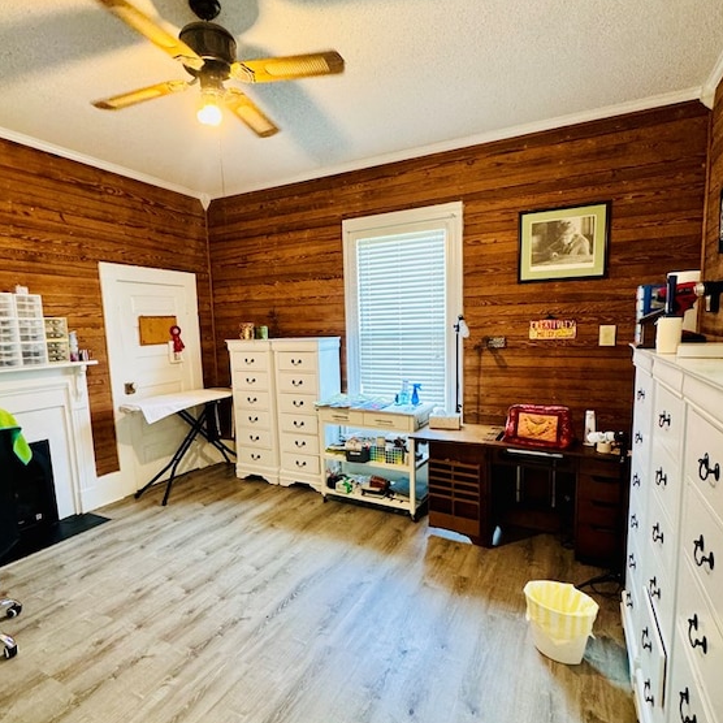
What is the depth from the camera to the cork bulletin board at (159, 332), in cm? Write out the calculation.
Edge pixels: (137, 324), (177, 324)
Physical size across the line of sight ≈ 37.1 cm
Apparent size = 177 - 137 = 40 px
Focal length ≈ 440 px
Depth = focal length · physical size / apparent size = 440 · 37.1 / 40 = 408.1 cm
